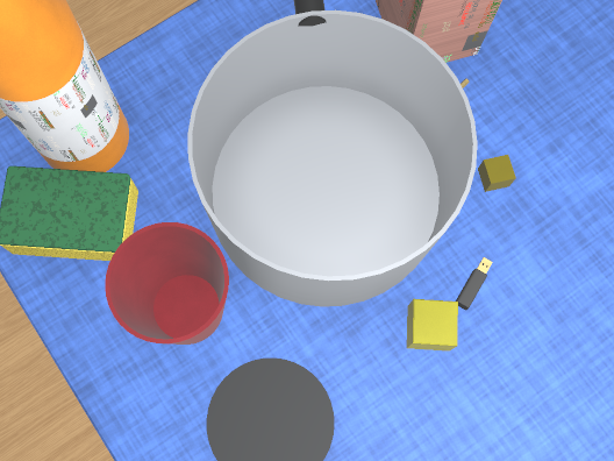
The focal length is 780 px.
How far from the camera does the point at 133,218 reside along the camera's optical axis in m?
0.632

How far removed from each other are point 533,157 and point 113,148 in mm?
349

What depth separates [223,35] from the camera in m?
0.687

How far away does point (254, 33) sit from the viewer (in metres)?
0.560

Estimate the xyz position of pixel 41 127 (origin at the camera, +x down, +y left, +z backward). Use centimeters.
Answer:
(-7.2, 18.7, -54.5)

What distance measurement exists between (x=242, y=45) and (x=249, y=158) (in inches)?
4.61

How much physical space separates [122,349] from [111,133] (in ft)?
0.560

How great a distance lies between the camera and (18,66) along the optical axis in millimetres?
466

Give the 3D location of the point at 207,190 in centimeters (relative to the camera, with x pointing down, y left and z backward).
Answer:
(-3.1, 7.8, -61.0)

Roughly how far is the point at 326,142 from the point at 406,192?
79mm

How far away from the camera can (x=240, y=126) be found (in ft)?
2.164

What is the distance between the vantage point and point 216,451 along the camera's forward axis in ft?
1.931

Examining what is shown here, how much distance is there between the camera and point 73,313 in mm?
618

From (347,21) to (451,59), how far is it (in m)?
0.145

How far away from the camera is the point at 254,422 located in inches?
23.41

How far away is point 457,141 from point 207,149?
190mm

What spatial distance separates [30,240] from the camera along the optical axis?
594 mm

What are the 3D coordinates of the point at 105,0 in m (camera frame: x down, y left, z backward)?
(-0.437, 0.384, -1.474)
